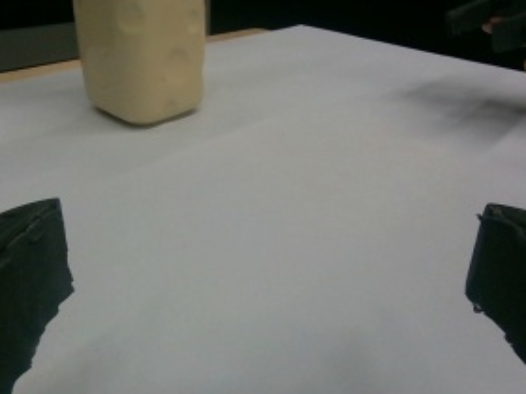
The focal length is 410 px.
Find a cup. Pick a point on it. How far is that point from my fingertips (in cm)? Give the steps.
Where the fingertips would meet: at (264, 228), depth ≈ 11.4 cm
Cup: at (139, 47), depth ≈ 29.8 cm
Ahead = object depth - fingertip depth = 29.8 - 11.4 = 18.4 cm
Right of the fingertips ≈ -7.5 cm
Down from the fingertips ≈ -12.0 cm
Straight-line distance = √(ahead² + right² + down²) = √(18.4² + (-7.5)² + (-12.0)²) = 23.2 cm
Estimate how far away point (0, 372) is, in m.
0.068
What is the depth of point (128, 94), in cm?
31.9
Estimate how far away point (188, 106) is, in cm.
35.5
